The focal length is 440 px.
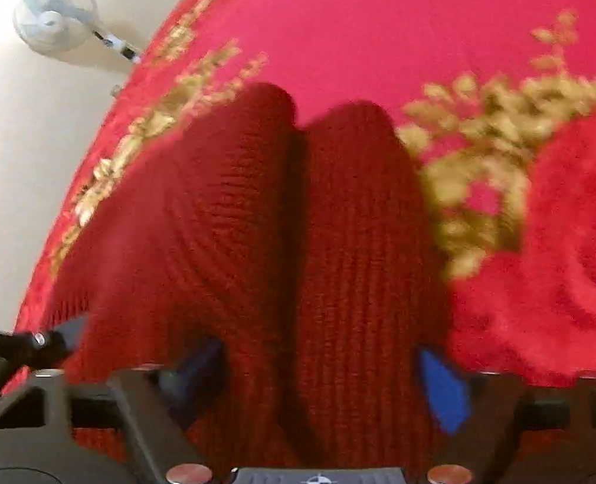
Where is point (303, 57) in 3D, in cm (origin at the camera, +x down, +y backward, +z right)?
(-18.2, -41.2, 0.4)

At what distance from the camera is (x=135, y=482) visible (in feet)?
0.18

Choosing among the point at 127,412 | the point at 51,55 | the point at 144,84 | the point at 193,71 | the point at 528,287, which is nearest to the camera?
the point at 127,412

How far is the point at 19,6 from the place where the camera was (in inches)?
62.81

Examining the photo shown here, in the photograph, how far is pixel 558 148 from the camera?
0.17 m

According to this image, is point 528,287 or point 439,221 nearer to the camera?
point 528,287

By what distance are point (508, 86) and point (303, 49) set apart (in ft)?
0.85

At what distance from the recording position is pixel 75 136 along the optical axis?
6.370 feet

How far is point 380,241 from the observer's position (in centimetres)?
15.5

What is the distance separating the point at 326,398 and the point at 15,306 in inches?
71.18

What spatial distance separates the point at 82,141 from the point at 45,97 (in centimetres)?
30.8

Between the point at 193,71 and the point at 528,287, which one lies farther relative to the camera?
the point at 193,71

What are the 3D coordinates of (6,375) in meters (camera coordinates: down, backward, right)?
(0.073, -0.200, -0.164)

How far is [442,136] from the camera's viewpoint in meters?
0.23

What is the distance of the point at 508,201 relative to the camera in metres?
0.18

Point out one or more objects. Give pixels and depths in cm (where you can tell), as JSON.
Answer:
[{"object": "knit garment", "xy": [325, 232]}, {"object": "white standing fan", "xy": [56, 16], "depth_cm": 167.1}]

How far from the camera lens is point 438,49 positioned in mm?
273

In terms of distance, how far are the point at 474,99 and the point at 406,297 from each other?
0.14 metres
